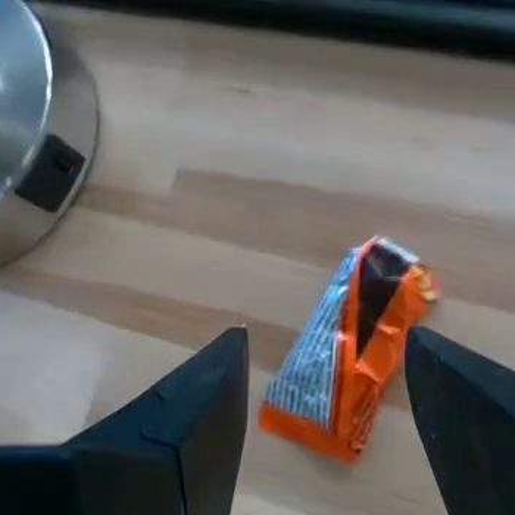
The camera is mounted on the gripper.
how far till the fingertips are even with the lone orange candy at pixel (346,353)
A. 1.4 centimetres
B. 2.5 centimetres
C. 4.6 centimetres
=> C
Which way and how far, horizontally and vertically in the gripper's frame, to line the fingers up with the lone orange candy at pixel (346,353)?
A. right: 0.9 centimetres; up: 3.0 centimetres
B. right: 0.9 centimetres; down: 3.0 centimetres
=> B
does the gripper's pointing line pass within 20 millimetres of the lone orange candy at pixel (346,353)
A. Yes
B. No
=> B
